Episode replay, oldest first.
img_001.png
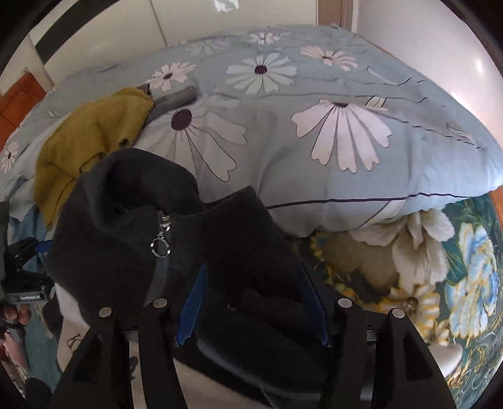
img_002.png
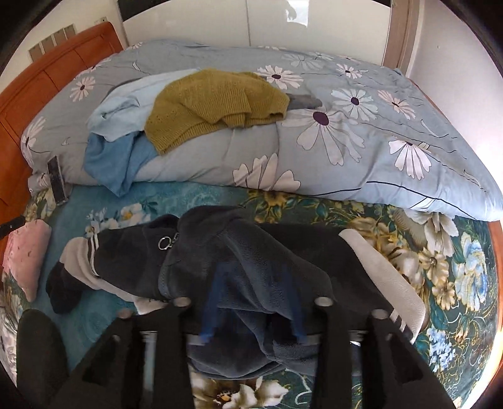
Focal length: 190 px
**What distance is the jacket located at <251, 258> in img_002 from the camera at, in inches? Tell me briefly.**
Approximately 6.3 inches.

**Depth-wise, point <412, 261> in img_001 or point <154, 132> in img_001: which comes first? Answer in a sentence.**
Point <412, 261> in img_001 is in front.

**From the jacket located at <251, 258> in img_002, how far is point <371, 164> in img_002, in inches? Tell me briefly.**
Close to 11.5 inches.

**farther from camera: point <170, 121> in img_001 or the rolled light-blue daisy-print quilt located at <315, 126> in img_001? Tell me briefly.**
Probably point <170, 121> in img_001.

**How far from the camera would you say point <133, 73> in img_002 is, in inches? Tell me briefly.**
About 25.3 inches from the camera.

